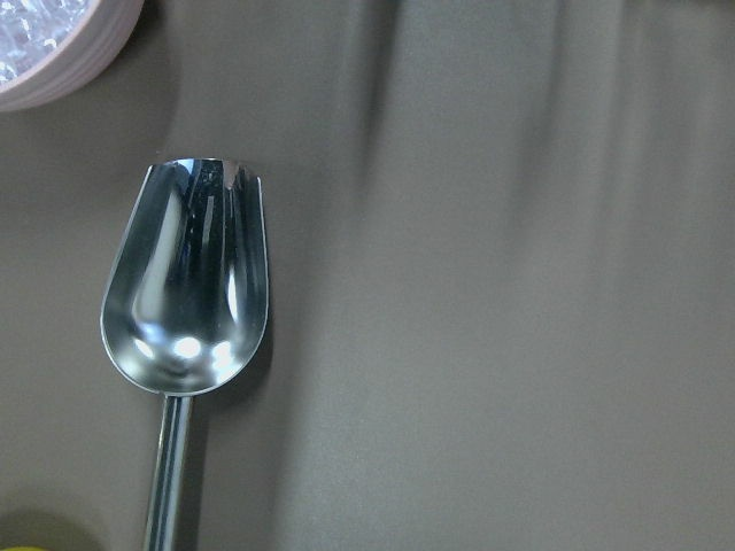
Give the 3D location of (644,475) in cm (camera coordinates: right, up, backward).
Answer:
(18.4, -13.5, -35.3)

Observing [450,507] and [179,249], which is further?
[450,507]

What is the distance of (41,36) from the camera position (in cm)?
28.3

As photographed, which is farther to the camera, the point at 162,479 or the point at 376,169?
the point at 376,169

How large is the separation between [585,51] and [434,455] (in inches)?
11.10

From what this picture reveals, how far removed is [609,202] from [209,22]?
0.936 ft

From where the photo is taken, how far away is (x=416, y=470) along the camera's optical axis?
35.5 centimetres

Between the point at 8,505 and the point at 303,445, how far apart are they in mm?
206

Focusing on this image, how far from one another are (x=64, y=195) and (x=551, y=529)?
15.47 inches

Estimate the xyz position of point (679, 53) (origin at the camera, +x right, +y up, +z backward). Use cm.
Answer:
(20.0, 14.3, -34.2)

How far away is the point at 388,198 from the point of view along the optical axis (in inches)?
13.69

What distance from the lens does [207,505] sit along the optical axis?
0.36 metres

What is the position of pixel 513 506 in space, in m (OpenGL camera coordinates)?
(0.097, -0.156, -0.355)

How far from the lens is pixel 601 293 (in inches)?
13.72

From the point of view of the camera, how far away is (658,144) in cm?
34.4

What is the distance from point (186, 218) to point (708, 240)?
33.5cm

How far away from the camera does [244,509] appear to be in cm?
35.7

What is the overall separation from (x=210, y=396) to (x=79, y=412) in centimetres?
8.9

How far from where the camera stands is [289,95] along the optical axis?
346mm

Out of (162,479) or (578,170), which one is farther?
(578,170)

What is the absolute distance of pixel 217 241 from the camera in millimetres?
332
